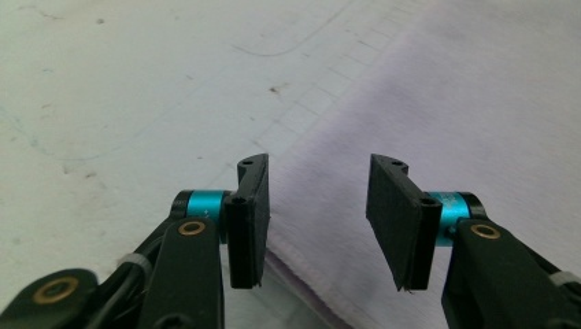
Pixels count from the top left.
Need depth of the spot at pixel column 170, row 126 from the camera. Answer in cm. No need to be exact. 17 cm
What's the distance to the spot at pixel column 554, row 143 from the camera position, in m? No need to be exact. 0.17 m
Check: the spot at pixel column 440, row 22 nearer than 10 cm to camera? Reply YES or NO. NO
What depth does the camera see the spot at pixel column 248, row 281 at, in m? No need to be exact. 0.08 m
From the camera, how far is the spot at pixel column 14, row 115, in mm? 176 mm
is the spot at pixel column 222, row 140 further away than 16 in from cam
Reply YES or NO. NO
